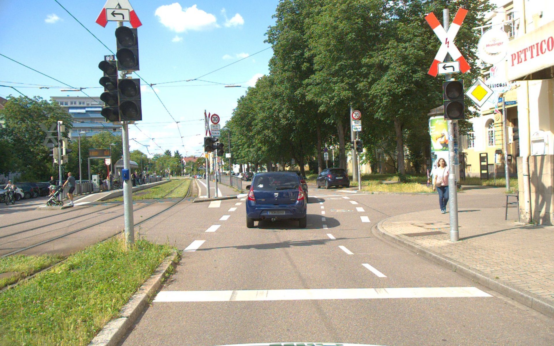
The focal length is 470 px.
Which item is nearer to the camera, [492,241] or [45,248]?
[492,241]

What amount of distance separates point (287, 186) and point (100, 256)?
6105 millimetres

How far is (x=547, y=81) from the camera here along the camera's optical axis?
34.2 feet

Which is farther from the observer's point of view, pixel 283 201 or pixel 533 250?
pixel 283 201

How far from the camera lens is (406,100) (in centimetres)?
2730

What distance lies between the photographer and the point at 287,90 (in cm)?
4039

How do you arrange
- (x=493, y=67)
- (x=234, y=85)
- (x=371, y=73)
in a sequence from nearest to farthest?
(x=493, y=67)
(x=371, y=73)
(x=234, y=85)

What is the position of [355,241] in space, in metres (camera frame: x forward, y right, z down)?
(10.51, 1.66, 1.53)

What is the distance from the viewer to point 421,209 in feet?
57.3

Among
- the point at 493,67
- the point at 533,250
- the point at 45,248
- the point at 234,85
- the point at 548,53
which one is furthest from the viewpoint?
the point at 234,85

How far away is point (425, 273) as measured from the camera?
714 cm

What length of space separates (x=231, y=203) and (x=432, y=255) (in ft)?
47.3

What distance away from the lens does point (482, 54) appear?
12.0 metres

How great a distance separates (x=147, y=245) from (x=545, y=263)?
22.8 feet

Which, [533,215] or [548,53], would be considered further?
[533,215]

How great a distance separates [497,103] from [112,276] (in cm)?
996

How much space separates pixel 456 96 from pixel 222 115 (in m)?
14.4

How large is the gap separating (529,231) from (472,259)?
9.14 feet

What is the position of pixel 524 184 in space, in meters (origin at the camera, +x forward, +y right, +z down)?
(11.34, 5.91, 0.34)

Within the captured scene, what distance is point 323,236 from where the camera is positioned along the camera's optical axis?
1127 cm

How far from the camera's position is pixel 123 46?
335 inches

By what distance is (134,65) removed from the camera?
8.57 m

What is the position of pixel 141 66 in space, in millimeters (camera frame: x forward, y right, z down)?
(8614, -2593, -1833)
